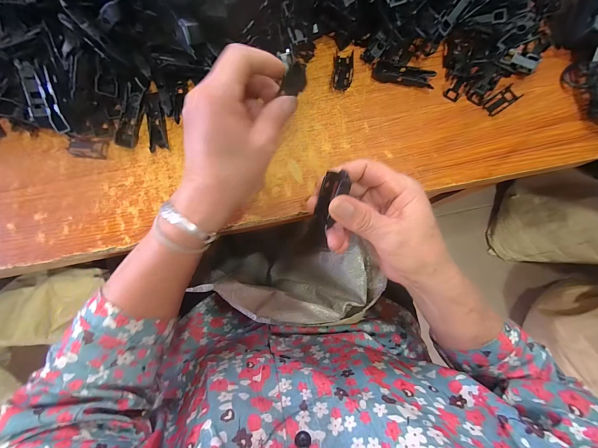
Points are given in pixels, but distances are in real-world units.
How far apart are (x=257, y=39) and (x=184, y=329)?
0.402 meters

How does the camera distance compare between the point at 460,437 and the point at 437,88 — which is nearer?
the point at 460,437

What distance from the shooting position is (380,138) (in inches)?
11.50

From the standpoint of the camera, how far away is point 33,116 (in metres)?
0.267

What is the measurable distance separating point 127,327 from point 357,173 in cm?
22.8

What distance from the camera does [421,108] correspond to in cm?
29.7

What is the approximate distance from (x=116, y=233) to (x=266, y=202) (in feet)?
0.538

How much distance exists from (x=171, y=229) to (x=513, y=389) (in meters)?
0.321

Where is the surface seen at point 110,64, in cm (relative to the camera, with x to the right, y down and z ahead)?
(-19.9, -16.8, 27.1)

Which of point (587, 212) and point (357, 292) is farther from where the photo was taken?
point (587, 212)

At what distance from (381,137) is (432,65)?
0.110 m

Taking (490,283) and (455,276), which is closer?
(455,276)

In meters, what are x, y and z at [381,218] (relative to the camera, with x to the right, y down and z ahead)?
(0.065, -0.004, 0.205)

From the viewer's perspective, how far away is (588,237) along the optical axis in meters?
0.694

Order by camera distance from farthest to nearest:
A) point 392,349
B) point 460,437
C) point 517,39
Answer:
1. point 392,349
2. point 517,39
3. point 460,437

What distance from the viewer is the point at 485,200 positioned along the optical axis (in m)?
0.879

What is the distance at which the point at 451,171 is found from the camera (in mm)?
287

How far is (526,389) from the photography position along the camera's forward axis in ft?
0.739

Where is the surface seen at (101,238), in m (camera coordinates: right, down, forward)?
(-0.210, 0.015, 0.274)

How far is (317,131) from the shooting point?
0.294m

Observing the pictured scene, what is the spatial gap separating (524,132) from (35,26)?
532 millimetres

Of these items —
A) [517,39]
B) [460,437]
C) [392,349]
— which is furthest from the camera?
[392,349]

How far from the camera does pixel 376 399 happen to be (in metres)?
0.201
